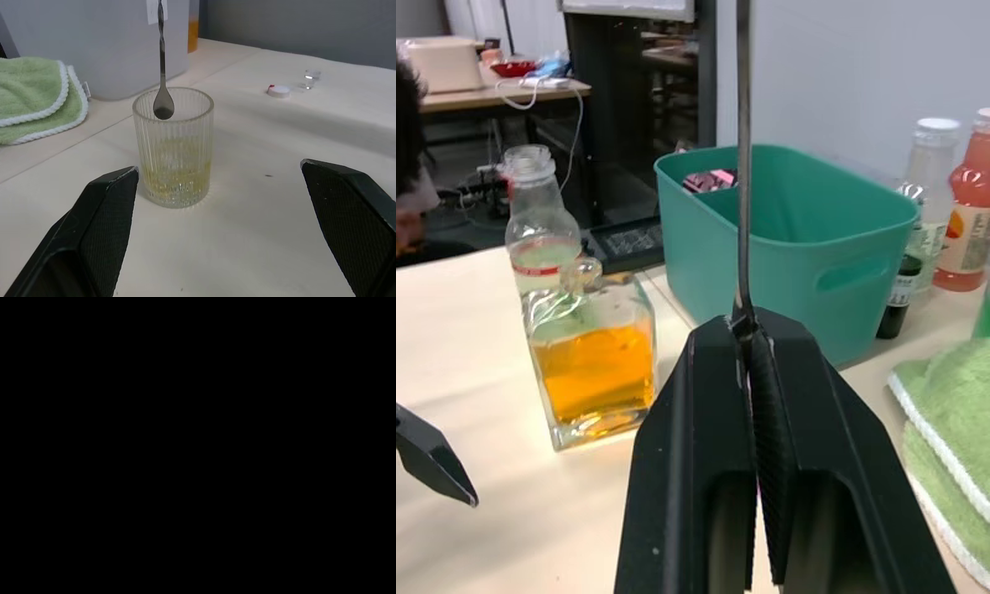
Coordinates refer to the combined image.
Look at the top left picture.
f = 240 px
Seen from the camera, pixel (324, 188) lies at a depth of 83 millimeters.
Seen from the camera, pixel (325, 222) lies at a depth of 84 millimeters.
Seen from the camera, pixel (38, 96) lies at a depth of 334 millimeters.
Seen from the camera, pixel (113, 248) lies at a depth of 72 millimeters.
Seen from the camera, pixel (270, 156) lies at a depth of 300 millimeters.
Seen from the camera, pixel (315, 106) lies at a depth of 411 millimeters.
